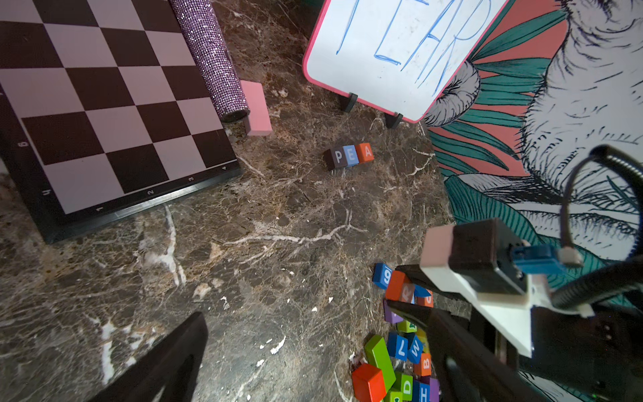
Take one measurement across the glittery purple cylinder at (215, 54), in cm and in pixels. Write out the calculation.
Physical size ~ 3.5 cm
Edge pixels: (196, 63), (227, 50)
Apparent size = sqrt((227 - 196)**2 + (63 - 50)**2) = 34 px
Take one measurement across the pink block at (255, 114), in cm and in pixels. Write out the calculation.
Physical size ~ 6.3 cm
Edge pixels: (248, 81), (260, 135)
Apparent size = sqrt((260 - 248)**2 + (135 - 81)**2) = 55 px
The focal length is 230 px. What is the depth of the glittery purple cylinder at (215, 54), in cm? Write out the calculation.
Distance = focal length * physical size / apparent size = 230 * 3.5 / 34 = 23.7 cm
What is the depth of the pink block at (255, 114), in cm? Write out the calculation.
Distance = focal length * physical size / apparent size = 230 * 6.3 / 55 = 26.3 cm
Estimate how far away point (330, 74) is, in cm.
33.6
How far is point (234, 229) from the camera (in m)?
0.243
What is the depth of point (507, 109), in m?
0.521
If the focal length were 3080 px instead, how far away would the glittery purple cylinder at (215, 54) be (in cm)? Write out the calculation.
Distance = focal length * physical size / apparent size = 3080 * 3.5 / 34 = 317.1 cm
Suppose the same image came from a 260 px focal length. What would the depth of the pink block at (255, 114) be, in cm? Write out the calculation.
Distance = focal length * physical size / apparent size = 260 * 6.3 / 55 = 29.8 cm
